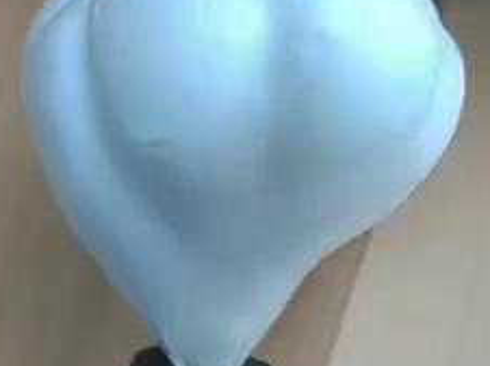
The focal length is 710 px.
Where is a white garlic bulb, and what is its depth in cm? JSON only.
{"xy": [246, 111], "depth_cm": 9.3}
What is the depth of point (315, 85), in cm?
9.2
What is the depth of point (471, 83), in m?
0.158
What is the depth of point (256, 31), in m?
0.092
